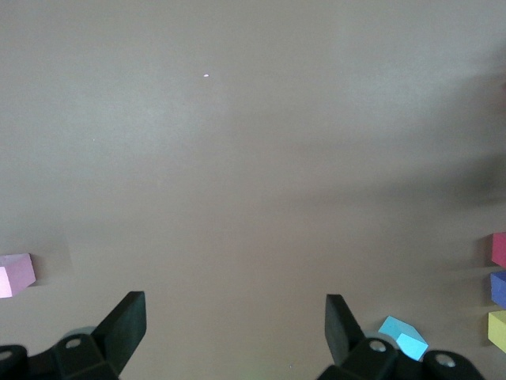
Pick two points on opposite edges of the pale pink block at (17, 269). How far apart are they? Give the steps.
Physical size: about 7.1 cm
Edge pixels: (17, 254), (17, 292)
Size in the image = 292 - 254 = 38 px
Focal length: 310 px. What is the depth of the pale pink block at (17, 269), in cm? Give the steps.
Distance from the camera = focal length * physical size / size in the image = 310 * 7.1 / 38 = 57.9 cm
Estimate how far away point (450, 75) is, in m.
0.539
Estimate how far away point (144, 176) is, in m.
0.569
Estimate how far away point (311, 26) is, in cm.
51.9
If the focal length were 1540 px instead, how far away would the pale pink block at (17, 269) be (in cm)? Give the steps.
Distance from the camera = focal length * physical size / size in the image = 1540 * 7.1 / 38 = 287.7 cm
